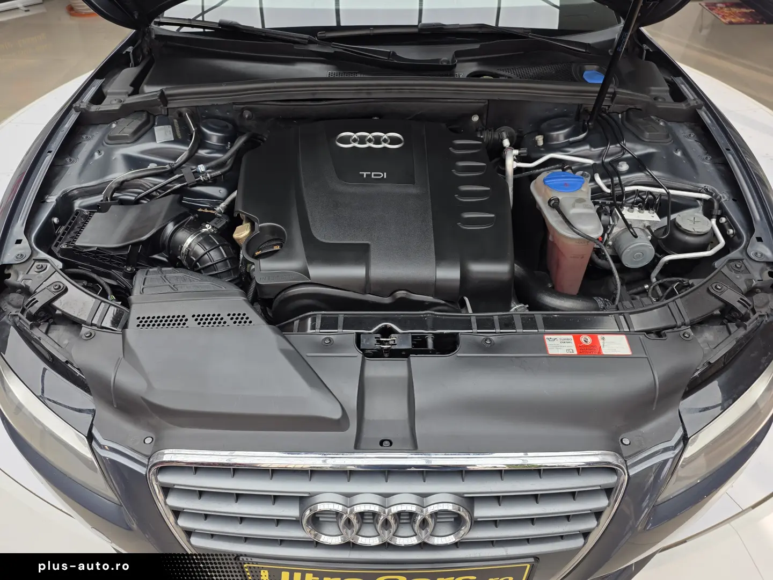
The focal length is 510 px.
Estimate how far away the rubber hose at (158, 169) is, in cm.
125.1
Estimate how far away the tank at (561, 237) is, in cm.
119.7
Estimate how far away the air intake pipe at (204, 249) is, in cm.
108.3
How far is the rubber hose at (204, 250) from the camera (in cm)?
108.3
